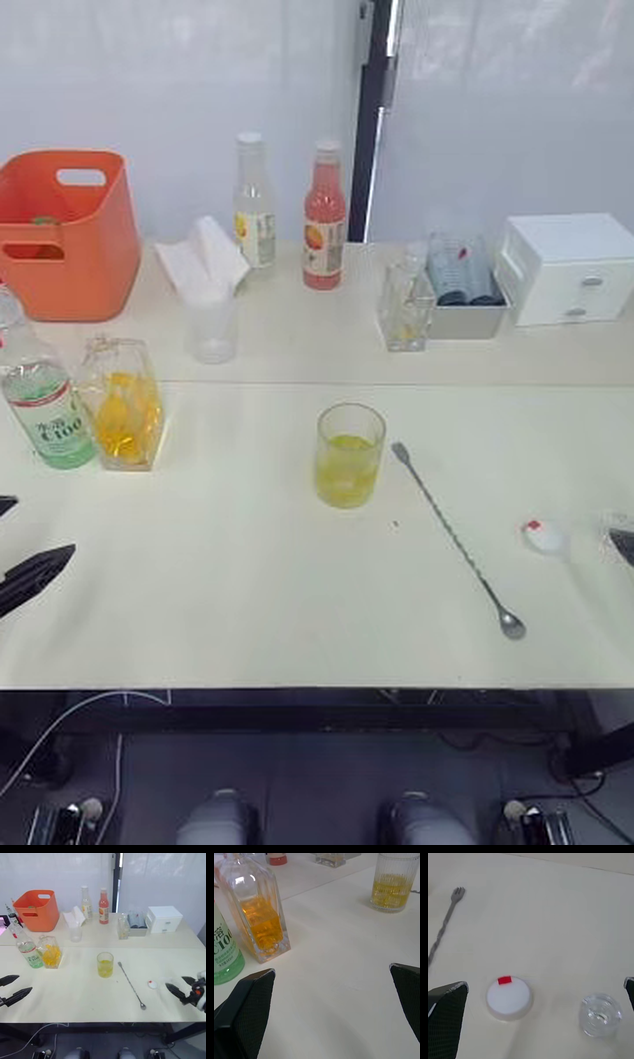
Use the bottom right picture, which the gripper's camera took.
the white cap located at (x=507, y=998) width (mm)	39
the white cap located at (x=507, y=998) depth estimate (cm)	19.3
